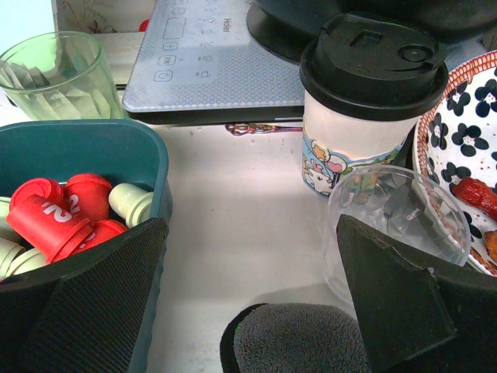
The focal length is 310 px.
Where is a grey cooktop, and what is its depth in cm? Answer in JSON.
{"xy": [200, 62], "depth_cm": 30.2}
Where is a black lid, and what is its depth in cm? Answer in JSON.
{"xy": [371, 67], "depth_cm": 16.5}
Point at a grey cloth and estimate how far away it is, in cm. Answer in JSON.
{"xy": [282, 338], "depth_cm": 16.5}
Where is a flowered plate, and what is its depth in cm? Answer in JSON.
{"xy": [454, 148], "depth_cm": 23.4}
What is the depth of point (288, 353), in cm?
15.7
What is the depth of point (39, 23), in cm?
28.0
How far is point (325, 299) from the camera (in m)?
0.21
